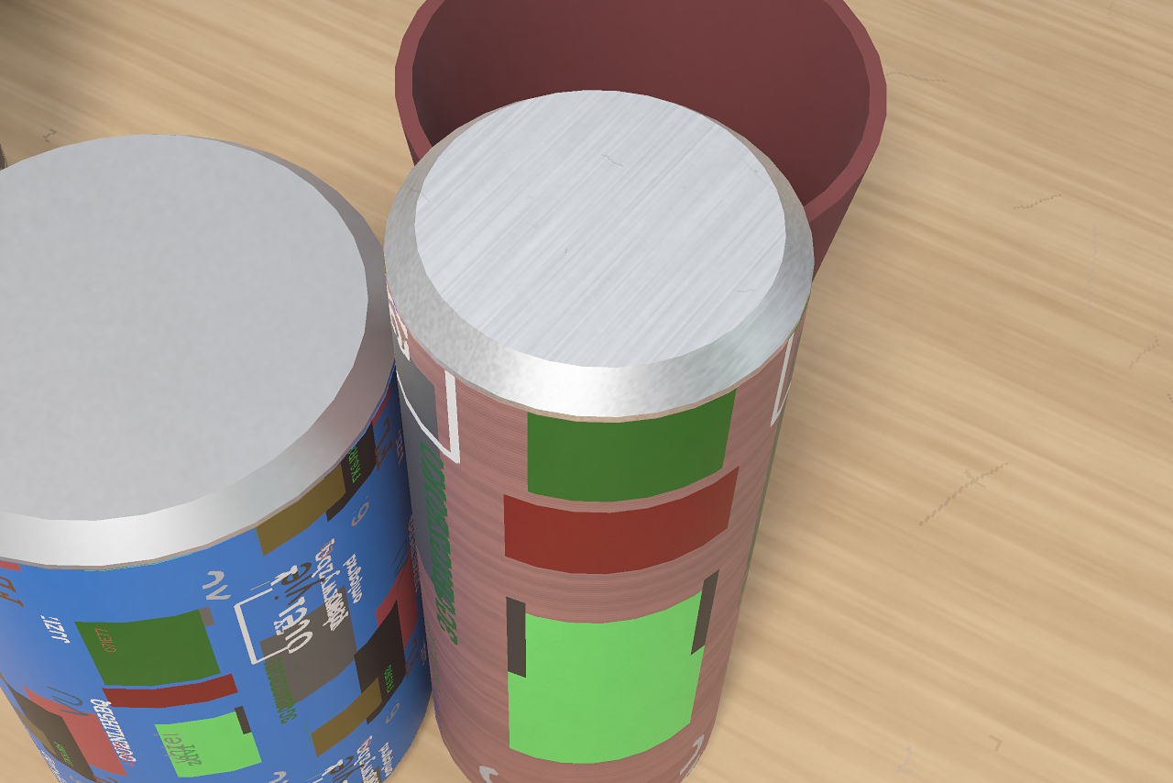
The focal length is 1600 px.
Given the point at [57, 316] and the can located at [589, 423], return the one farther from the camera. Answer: the point at [57, 316]
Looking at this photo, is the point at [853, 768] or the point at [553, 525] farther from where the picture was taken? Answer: the point at [853, 768]
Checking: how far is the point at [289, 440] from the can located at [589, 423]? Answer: 43 mm
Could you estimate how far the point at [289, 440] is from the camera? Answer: 202 mm
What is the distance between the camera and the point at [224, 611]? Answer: 211 mm
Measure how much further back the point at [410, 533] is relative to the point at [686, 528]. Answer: 41 mm
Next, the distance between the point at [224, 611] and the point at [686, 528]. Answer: 62 mm
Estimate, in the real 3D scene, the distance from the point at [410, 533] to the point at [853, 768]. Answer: 102 mm
